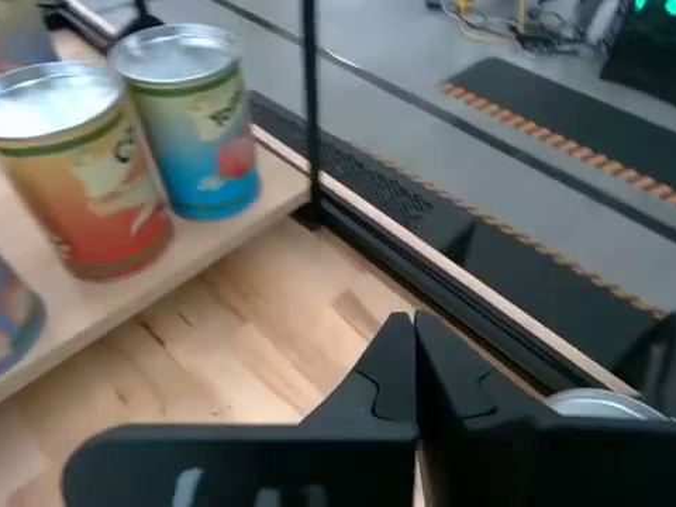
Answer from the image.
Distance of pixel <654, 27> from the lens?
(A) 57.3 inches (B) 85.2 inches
(B)

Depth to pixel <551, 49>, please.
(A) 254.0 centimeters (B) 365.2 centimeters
(A)

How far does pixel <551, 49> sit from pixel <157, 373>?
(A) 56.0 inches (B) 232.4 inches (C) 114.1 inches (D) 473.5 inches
(C)

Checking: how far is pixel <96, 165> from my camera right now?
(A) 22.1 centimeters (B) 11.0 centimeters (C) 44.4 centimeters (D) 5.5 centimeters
(A)

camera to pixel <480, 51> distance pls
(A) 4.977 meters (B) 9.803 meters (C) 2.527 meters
(C)

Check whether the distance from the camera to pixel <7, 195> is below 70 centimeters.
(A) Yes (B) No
(A)

